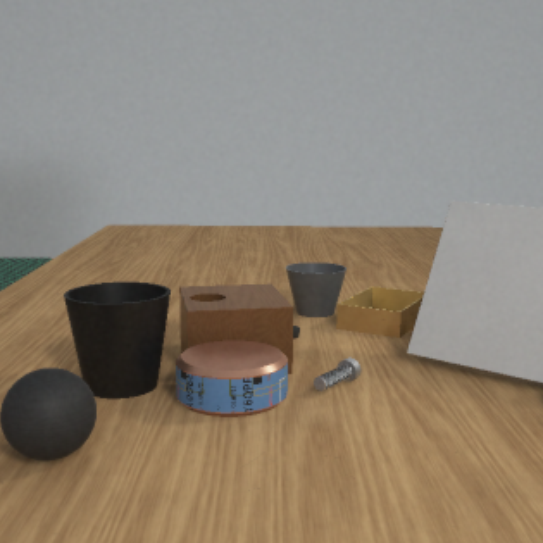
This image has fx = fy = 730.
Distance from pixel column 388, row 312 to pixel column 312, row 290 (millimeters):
100
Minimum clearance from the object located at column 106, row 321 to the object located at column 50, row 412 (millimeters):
68
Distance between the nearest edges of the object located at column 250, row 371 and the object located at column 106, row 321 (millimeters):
18
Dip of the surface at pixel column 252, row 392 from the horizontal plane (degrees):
90
